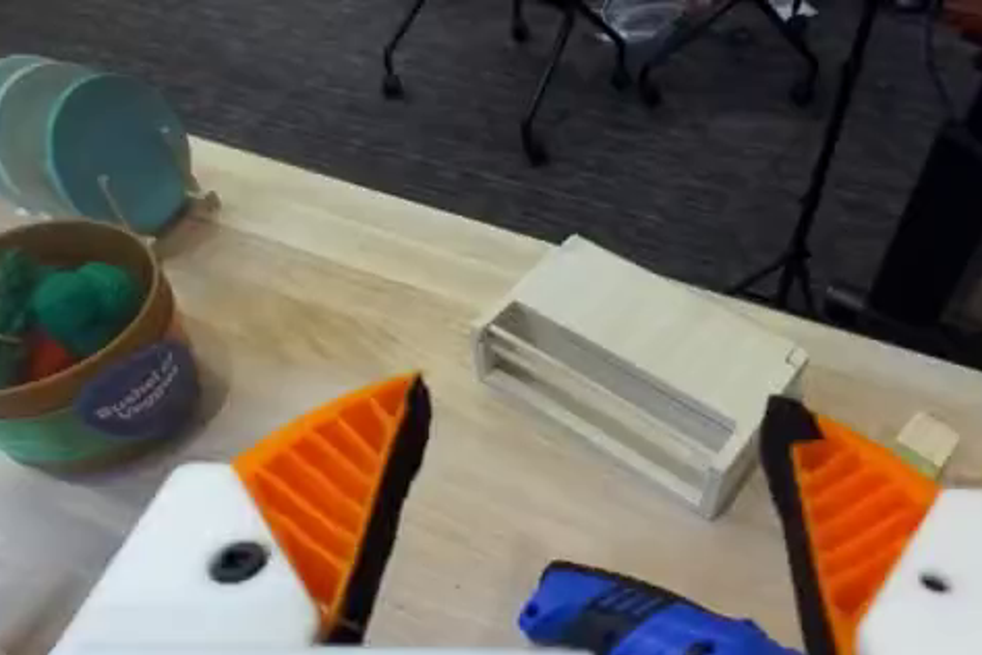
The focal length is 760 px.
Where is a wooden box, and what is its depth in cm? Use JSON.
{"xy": [630, 384], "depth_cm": 46.8}
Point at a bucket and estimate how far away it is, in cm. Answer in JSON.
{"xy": [50, 355], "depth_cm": 45.5}
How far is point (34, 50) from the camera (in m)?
2.515
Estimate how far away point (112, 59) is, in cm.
248.7
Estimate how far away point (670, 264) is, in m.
1.889
